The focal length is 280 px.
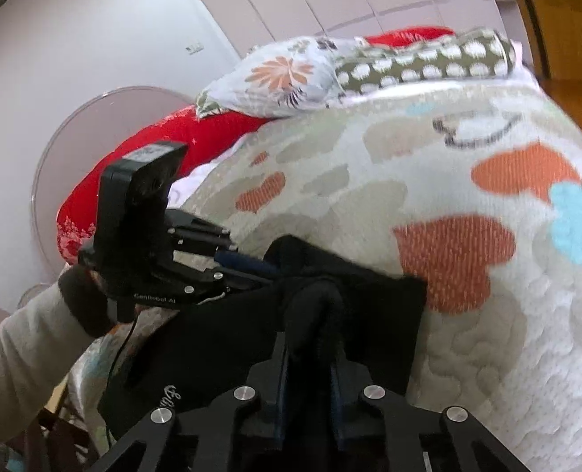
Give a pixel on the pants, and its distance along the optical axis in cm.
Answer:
(371,328), 14.6 cm

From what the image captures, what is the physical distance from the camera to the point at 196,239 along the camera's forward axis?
0.814ft

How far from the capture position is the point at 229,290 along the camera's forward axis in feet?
0.700

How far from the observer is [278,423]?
0.062 metres

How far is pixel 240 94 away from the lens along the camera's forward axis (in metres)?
0.677

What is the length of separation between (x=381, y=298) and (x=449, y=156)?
7.59 inches

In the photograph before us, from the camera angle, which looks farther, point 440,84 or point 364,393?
point 440,84

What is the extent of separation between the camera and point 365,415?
6.4 cm

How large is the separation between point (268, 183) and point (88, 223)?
0.767m

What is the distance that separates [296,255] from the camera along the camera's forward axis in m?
0.224

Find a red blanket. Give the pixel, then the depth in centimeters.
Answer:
(199,139), 76.8 centimeters

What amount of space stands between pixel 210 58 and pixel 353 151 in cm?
230.0

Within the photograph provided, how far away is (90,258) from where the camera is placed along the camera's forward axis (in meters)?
0.179

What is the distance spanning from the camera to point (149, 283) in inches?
7.24

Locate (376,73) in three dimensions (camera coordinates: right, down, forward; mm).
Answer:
(179, -365, 506)

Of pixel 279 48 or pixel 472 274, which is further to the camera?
pixel 279 48

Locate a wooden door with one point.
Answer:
(567, 30)

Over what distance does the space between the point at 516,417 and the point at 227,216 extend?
0.419 metres

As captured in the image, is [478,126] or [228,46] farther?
[228,46]

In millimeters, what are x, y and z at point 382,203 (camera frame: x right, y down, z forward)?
(85, -32, 247)
